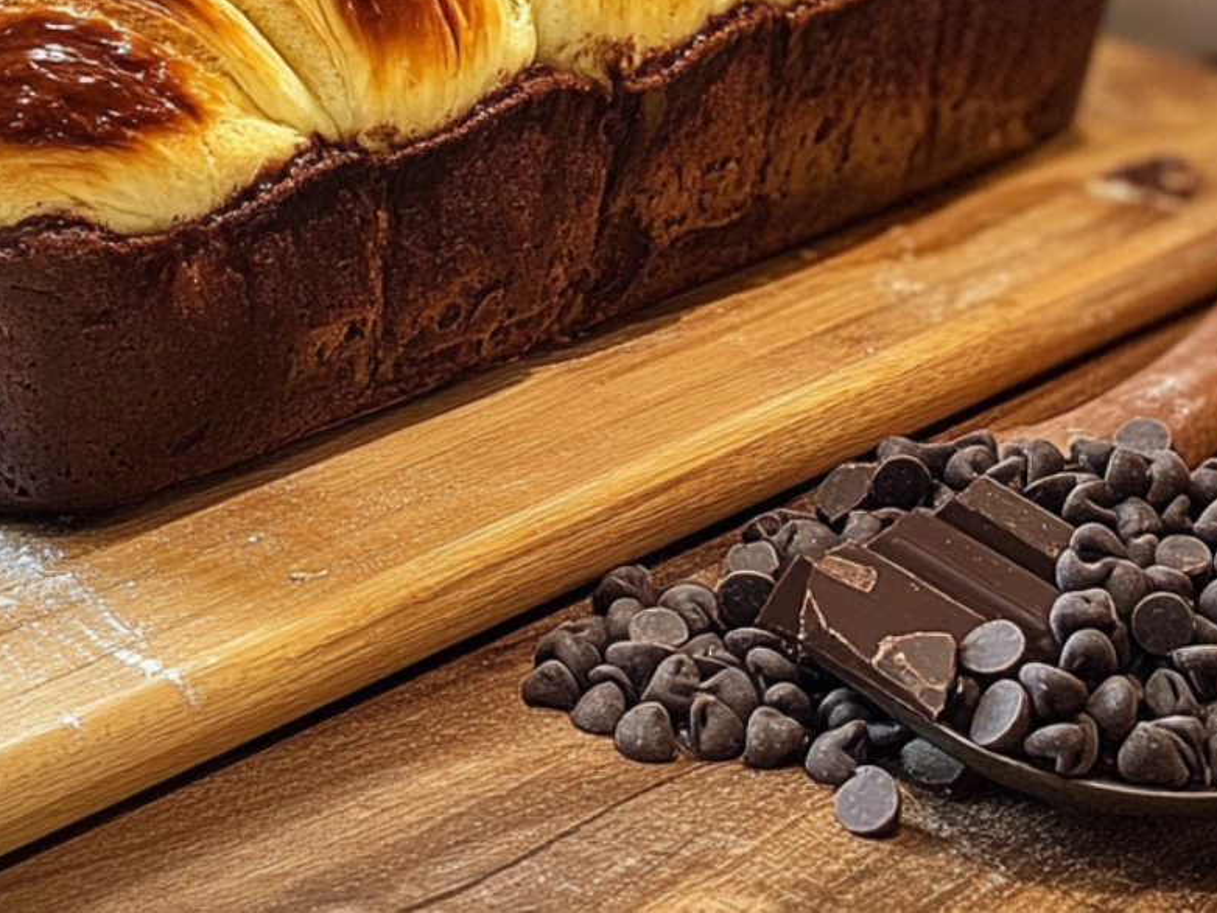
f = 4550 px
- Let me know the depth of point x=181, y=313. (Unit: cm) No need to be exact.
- 68 cm
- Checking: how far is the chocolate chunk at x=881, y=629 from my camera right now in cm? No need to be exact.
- 65 cm
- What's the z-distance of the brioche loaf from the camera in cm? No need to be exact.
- 70 cm
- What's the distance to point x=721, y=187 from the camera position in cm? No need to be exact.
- 77 cm
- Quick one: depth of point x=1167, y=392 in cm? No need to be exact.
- 73 cm
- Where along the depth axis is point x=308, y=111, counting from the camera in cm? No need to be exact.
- 70 cm
